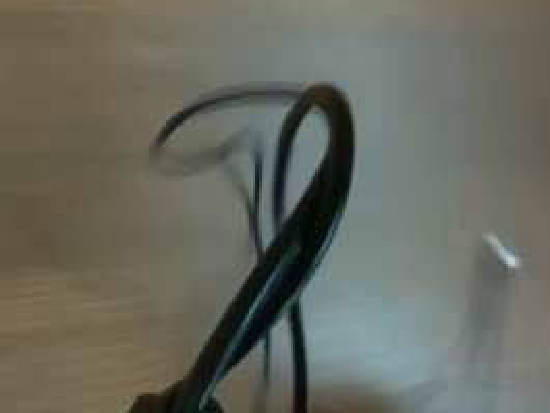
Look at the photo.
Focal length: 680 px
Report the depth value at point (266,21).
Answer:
35.0 centimetres.
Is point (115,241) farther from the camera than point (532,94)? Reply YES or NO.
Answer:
NO.
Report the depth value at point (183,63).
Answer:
33.0 centimetres.
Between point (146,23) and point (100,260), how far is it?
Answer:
11.8 centimetres.
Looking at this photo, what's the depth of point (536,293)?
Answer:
51.6 centimetres.
